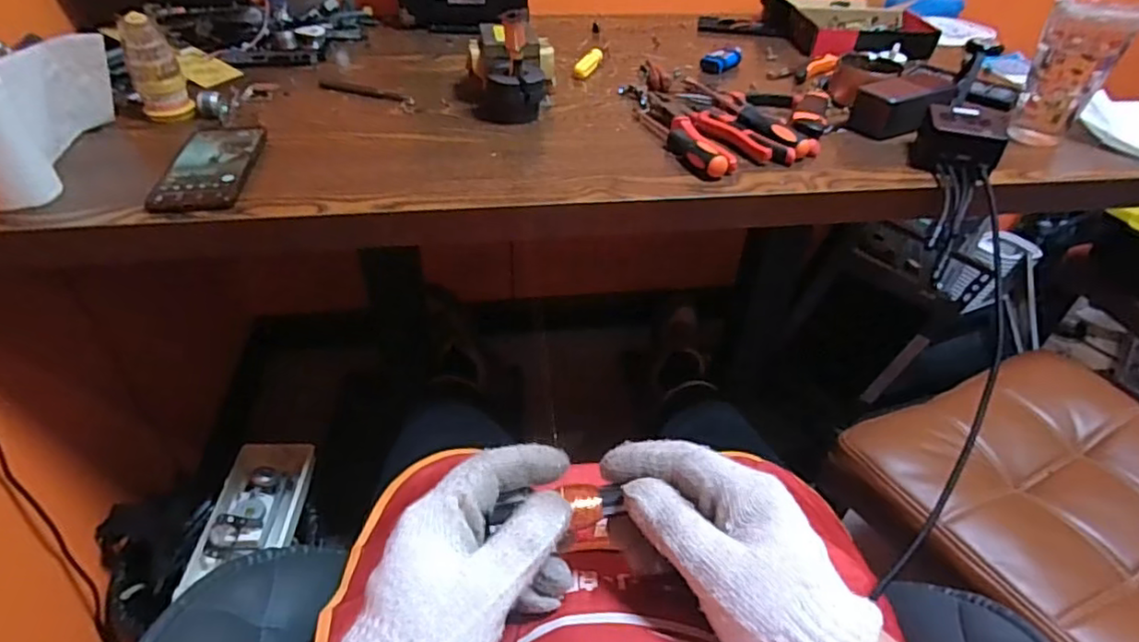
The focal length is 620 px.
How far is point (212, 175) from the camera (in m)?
0.59
